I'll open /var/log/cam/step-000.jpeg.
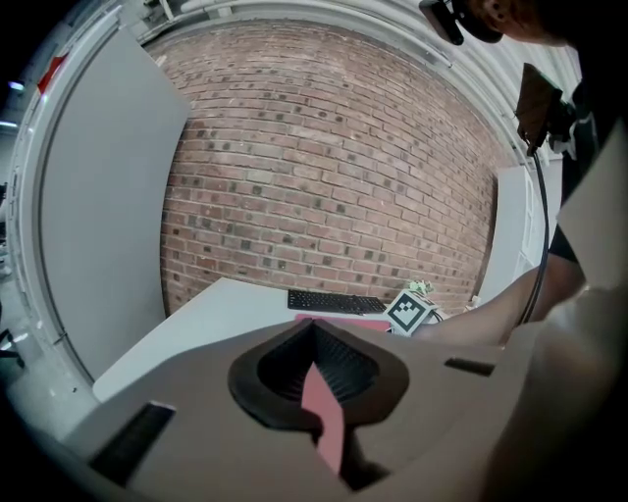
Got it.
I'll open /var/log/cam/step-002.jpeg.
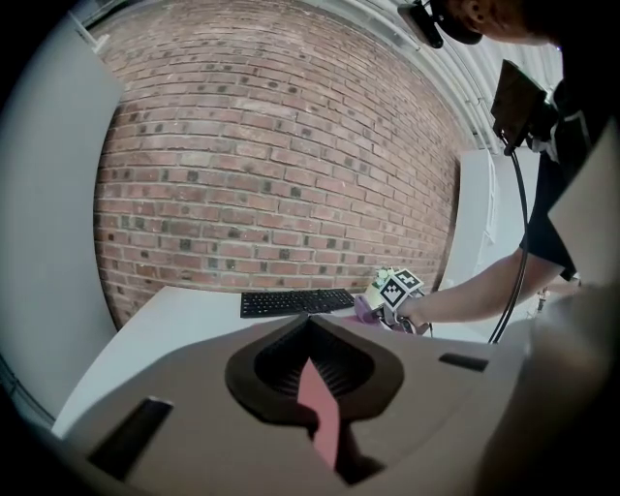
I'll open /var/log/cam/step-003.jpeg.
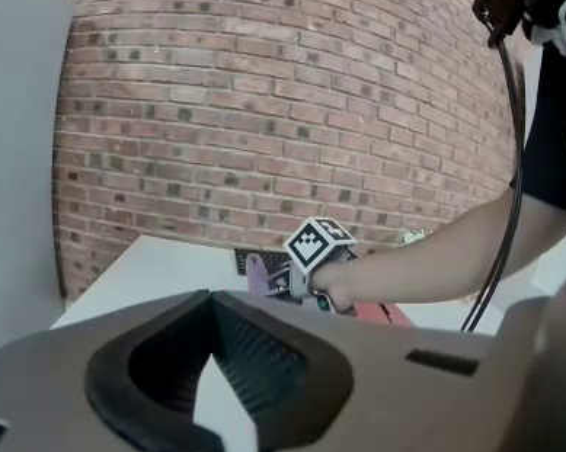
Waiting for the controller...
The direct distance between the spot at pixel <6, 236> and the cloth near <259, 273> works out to 25.1 inches.
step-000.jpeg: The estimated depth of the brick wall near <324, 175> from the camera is 23.2 inches.
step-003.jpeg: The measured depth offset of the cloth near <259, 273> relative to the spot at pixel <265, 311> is 14.0 inches.
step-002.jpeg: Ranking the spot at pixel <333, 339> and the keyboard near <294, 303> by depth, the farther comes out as the keyboard near <294, 303>.
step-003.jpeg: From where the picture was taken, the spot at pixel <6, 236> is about 10.6 inches away.
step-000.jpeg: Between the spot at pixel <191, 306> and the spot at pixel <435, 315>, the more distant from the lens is the spot at pixel <191, 306>.
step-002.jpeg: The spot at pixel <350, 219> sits 24.2 inches from the camera.
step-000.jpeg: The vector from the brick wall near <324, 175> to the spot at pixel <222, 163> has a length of 17.6 inches.
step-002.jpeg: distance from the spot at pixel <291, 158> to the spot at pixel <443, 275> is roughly 64.6 inches
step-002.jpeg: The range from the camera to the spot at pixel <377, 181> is 24.5 inches.
